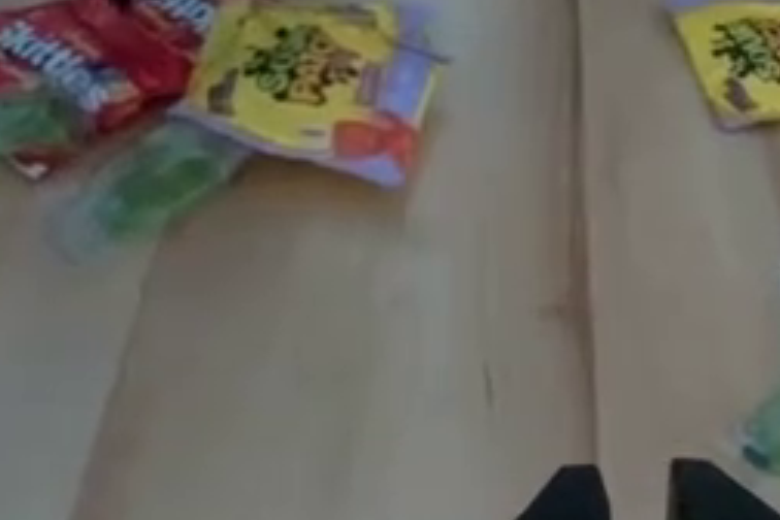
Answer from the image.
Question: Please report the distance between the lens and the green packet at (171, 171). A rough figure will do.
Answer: 34 cm

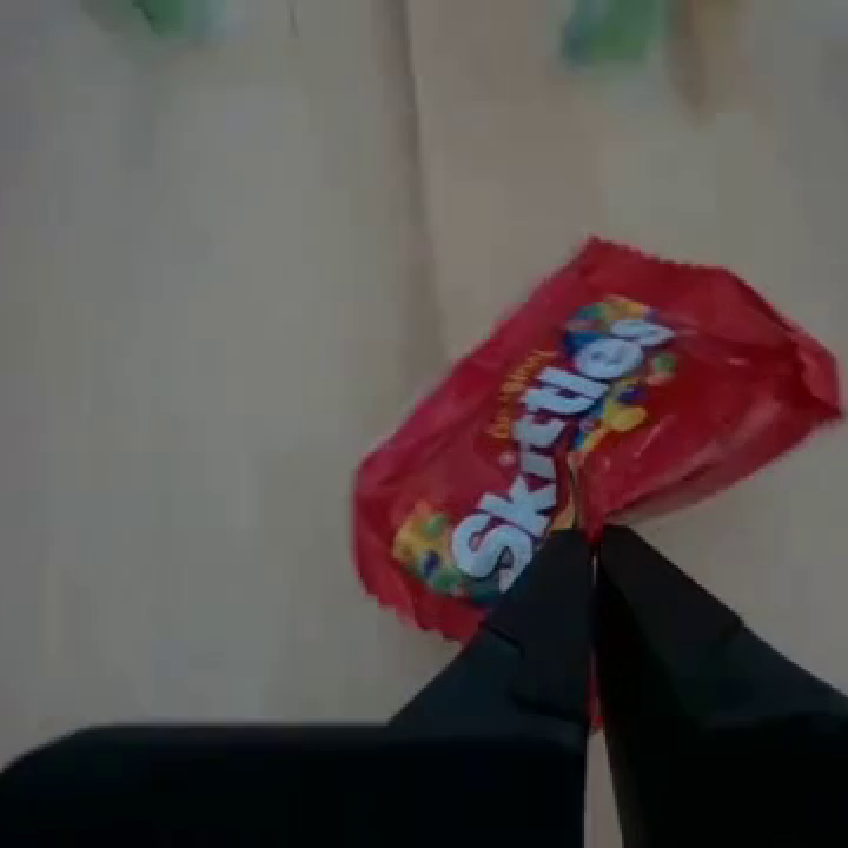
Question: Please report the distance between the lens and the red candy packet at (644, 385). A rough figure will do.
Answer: 12 cm

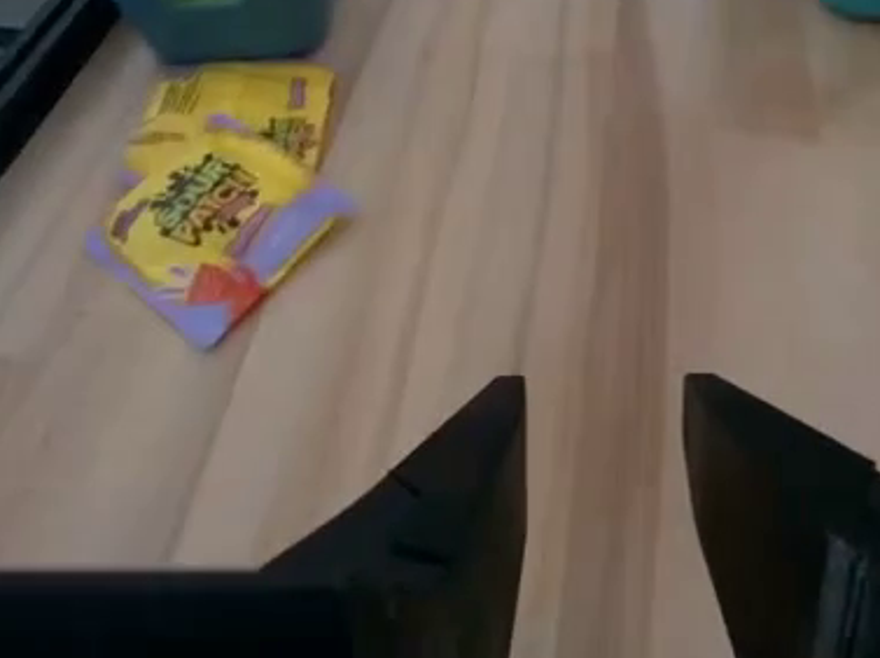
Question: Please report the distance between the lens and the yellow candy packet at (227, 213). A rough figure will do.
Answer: 28 cm

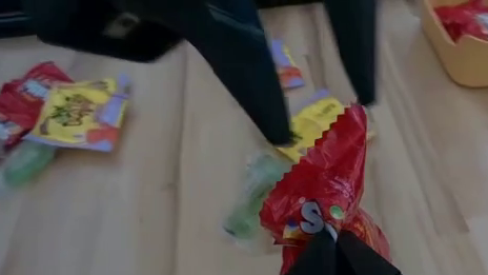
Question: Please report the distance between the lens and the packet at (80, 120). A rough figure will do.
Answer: 32 cm

